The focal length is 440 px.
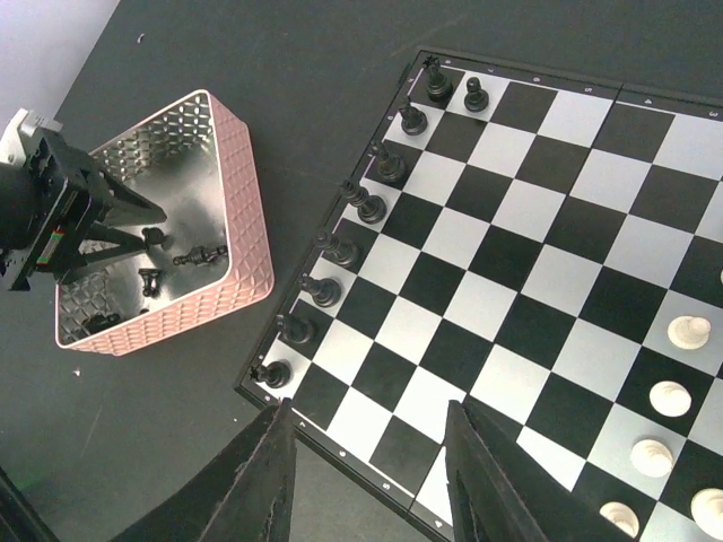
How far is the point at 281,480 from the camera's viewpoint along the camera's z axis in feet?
0.266

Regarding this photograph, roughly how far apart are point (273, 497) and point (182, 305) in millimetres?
254

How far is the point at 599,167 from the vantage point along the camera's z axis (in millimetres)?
248

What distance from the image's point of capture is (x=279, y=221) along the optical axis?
347 millimetres

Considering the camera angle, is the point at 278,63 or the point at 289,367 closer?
the point at 289,367

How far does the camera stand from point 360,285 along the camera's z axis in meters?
0.286

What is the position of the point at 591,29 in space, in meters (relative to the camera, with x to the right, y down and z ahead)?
(0.155, -0.160, 0.289)

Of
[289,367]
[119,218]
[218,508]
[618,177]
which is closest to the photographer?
[218,508]

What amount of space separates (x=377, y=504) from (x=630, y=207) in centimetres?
22.0

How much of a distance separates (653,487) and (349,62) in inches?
13.67

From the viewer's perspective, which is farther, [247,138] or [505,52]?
[247,138]

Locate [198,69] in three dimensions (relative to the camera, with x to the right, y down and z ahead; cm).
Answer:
(-15.9, -20.3, 43.9)

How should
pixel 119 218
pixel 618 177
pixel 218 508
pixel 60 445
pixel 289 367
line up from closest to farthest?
pixel 218 508, pixel 618 177, pixel 289 367, pixel 119 218, pixel 60 445

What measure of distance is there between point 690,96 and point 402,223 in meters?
0.174

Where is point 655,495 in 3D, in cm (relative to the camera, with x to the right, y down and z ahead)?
(13.6, 10.2, 19.9)

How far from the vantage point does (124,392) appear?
36.2 cm

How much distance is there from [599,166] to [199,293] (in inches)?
10.15

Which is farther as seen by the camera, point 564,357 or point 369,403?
point 369,403

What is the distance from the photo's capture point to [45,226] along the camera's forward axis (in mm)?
281

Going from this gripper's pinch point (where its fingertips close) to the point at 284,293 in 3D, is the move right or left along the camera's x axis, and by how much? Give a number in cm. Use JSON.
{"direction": "left", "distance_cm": 5.3}

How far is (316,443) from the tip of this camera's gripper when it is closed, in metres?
0.190

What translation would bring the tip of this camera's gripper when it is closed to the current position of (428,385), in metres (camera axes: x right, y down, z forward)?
(0.038, 0.031, 0.157)

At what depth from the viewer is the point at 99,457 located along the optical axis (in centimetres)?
35.2

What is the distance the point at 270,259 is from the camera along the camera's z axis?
337mm

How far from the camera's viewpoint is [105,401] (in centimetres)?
36.7

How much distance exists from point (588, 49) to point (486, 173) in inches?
4.38

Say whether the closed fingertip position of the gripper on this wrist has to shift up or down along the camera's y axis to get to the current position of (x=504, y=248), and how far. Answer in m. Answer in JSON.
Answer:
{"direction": "up", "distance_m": 0.047}
